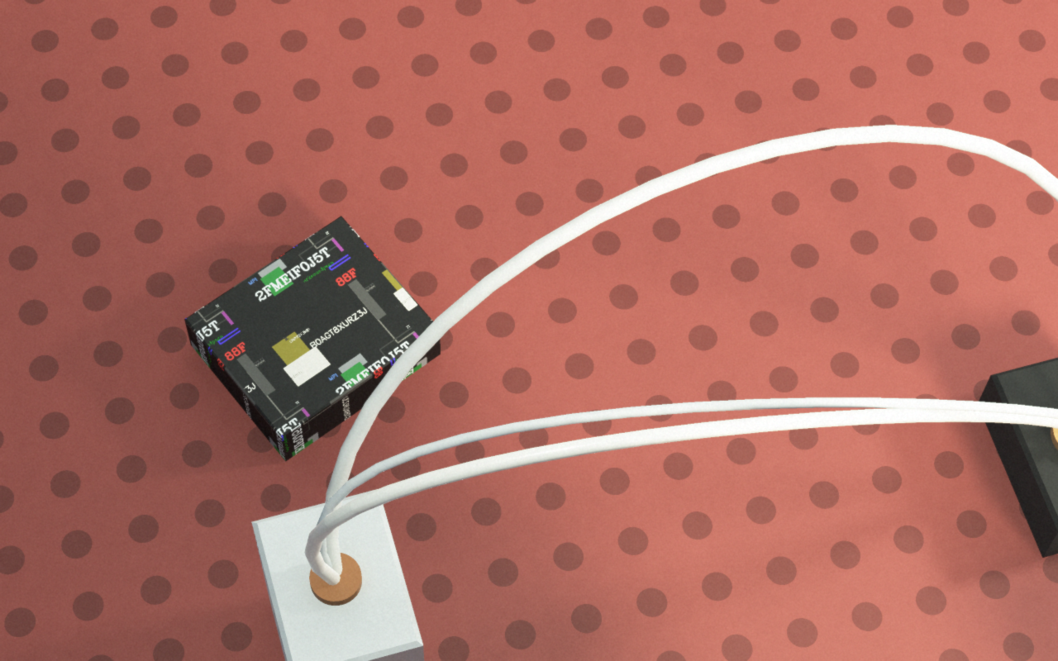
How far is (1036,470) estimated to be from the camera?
98.3 centimetres

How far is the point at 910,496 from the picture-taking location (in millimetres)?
1013

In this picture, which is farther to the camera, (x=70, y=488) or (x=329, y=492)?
(x=70, y=488)

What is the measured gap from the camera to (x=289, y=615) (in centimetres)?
88.0

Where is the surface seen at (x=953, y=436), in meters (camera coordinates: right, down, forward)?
(0.194, 0.048, 1.027)

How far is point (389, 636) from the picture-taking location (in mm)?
877

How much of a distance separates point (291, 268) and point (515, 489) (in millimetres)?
144

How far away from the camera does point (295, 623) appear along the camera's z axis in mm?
879

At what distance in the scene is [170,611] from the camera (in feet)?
3.218

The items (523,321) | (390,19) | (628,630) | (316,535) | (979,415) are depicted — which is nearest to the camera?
(316,535)

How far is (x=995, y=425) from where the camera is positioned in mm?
1016

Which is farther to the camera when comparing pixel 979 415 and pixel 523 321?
pixel 523 321

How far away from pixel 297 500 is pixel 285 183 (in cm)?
16.5

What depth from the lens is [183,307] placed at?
3.442 ft

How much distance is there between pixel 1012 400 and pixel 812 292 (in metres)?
0.113

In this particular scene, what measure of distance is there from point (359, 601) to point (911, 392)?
0.297 metres

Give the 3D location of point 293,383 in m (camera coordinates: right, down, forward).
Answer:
(-0.105, 0.024, 1.002)
